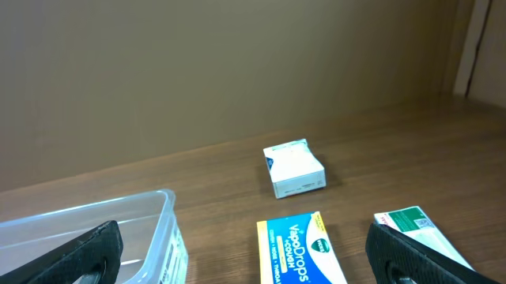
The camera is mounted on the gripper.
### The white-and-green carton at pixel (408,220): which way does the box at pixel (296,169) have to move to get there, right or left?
Right

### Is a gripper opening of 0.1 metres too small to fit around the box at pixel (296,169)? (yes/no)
No

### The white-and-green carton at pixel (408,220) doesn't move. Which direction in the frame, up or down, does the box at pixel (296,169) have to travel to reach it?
Down

